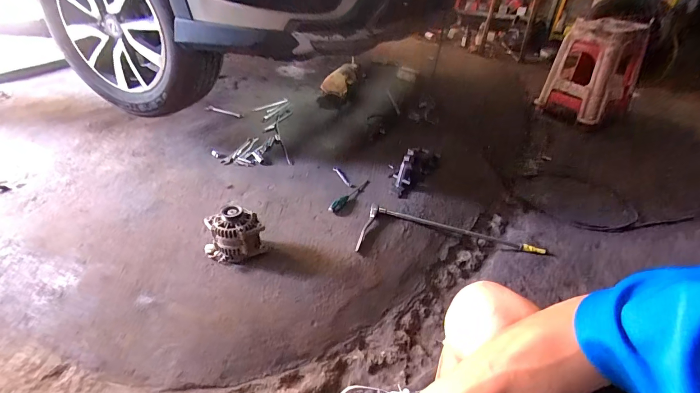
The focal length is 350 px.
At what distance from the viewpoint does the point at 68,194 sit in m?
1.29

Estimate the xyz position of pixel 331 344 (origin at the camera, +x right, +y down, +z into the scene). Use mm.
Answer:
(-48, 385, 915)

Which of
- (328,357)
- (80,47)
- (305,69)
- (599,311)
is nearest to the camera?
(599,311)

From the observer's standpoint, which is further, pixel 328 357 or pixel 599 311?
pixel 328 357

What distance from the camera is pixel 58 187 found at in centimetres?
131.5

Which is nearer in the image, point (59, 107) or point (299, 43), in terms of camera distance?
point (299, 43)

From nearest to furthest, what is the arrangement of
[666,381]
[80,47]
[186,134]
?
1. [666,381]
2. [80,47]
3. [186,134]

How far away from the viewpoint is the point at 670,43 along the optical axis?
1937mm

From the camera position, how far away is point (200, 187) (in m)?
1.38

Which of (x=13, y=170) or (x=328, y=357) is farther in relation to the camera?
(x=13, y=170)

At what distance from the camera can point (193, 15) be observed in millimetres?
1068

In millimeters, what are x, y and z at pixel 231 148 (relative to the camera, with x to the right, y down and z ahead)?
(-540, -216, 1596)

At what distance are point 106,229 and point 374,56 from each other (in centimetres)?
157.6

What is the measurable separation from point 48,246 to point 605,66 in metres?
2.31

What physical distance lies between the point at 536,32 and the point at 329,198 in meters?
2.06

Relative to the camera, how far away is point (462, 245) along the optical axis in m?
1.20

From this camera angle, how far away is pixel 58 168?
1.41 metres

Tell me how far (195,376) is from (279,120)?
4.260 feet

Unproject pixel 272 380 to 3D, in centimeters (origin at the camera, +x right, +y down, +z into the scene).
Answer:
(-18.7, 44.5, 84.8)

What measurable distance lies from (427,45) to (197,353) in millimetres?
2492

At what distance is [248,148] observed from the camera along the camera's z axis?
5.265 ft

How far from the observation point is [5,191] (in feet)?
4.25

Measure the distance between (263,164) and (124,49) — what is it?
66.5 cm
